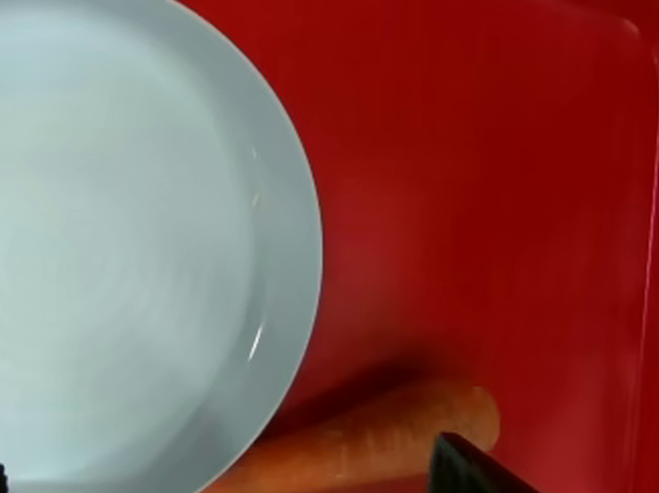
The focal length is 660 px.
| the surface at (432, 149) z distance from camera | 0.293 m |
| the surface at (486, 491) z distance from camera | 0.079 m |
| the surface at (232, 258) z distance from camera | 0.242 m |
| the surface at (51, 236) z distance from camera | 0.209 m |
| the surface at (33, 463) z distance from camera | 0.209 m |
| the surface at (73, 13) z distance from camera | 0.204 m |
